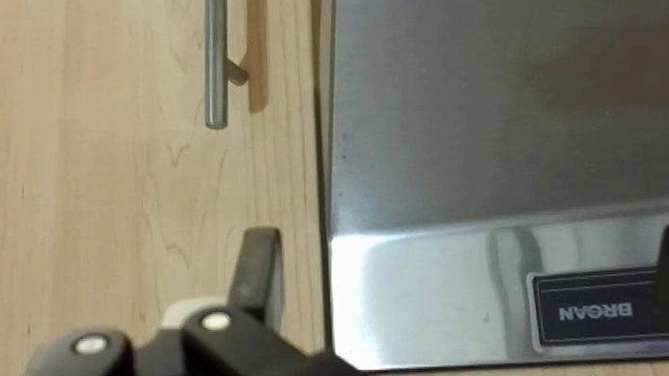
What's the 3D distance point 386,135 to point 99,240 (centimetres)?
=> 21 cm
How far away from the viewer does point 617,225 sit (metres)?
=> 0.31 m
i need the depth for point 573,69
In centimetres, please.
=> 24 cm
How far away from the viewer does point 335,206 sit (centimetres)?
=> 33 cm
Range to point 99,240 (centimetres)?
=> 41 cm
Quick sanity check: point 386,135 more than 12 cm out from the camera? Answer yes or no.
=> yes
